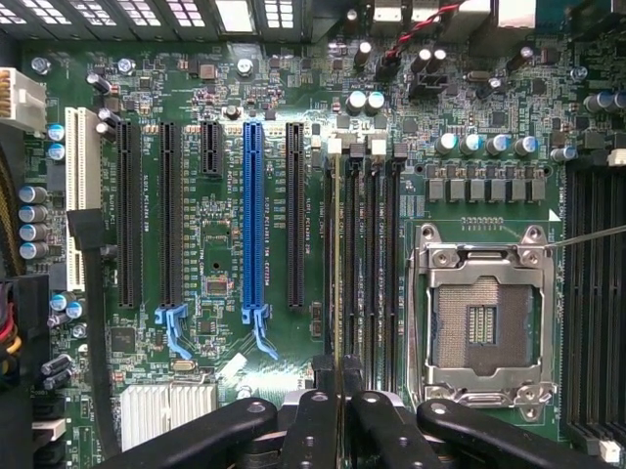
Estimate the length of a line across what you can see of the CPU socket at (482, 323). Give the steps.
Physical size ≈ 8.4 cm
Opposite edges: (481, 407), (484, 243)
Size in the image = √((484 − 481)² + (407 − 243)²) = 164 px
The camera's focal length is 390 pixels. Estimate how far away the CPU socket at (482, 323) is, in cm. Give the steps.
Depth = focal length × physical size / size in the image = 390 × 8.4 / 164 = 20.0 cm
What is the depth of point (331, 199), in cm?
19.6
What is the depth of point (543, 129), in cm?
20.0
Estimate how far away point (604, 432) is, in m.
0.19
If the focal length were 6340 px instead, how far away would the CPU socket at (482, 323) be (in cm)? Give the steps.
Depth = focal length × physical size / size in the image = 6340 × 8.4 / 164 = 324.7 cm
